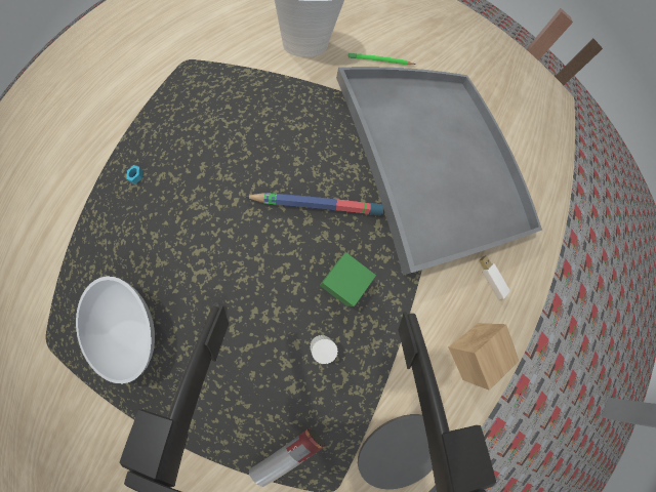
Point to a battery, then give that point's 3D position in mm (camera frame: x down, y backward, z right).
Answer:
(287, 458), at (170, -159, -32)

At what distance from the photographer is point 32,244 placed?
0.587 ft

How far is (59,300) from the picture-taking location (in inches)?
6.81

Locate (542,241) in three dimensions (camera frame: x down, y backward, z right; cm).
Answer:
(-0.6, -25.9, 27.8)

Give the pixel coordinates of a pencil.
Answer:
(318, 203)

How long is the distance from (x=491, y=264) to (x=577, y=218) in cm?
195.1

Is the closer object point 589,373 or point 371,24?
point 371,24

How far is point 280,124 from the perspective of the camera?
243 mm

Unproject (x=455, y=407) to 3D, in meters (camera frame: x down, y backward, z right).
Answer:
(0.160, -0.205, 0.127)

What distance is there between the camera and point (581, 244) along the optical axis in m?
1.233

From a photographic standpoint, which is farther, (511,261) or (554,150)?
(554,150)

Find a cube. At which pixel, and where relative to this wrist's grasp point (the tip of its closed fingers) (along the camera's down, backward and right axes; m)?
(347, 280), offset (-0.010, -0.069, 0.022)

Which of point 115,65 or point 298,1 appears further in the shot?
point 115,65

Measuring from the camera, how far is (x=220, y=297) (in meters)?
0.201

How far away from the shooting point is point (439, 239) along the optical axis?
232mm

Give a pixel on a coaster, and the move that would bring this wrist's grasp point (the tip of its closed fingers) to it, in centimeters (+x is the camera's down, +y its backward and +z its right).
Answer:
(396, 453), offset (15.9, -6.6, 7.1)

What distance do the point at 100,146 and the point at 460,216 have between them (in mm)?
422

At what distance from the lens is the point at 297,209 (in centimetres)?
22.5

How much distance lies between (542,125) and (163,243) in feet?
1.893

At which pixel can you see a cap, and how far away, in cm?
(323, 350), 18.0 cm

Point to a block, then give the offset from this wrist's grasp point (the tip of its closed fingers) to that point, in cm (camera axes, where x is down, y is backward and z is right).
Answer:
[484, 354], offset (5.4, -5.8, 13.6)

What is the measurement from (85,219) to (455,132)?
43.2cm

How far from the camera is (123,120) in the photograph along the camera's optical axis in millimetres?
228
